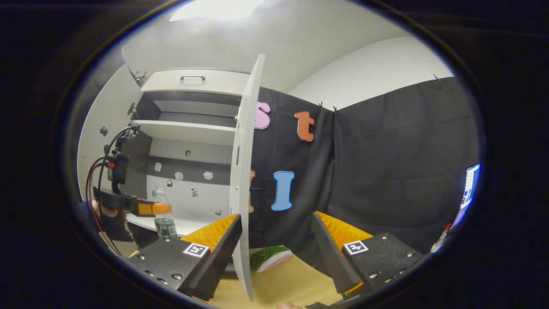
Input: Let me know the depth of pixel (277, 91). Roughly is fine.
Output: ~99 centimeters.
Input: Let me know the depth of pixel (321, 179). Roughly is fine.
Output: ~98 centimeters.
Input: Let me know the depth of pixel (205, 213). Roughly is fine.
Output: ~68 centimeters.
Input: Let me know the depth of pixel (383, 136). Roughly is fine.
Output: ~68 centimeters.
